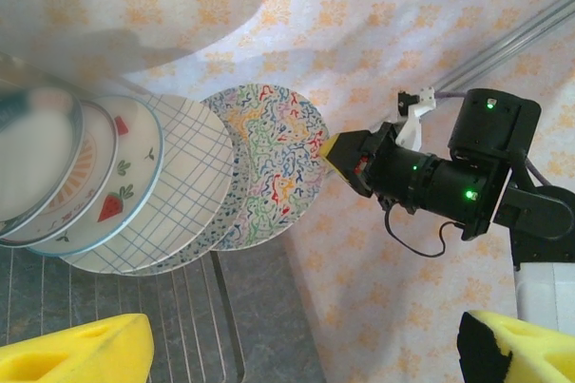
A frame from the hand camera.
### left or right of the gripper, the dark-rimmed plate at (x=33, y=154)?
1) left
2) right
1

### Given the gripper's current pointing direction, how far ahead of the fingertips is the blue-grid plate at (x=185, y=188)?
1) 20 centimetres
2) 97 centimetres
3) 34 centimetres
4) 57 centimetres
3

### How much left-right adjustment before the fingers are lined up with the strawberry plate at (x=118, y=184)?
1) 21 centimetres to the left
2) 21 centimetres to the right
1

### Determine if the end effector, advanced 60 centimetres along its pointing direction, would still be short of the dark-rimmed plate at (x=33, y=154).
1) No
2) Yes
1

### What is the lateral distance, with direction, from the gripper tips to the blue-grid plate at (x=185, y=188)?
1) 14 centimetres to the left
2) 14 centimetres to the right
1

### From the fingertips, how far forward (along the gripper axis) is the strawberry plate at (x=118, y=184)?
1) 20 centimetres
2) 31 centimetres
2

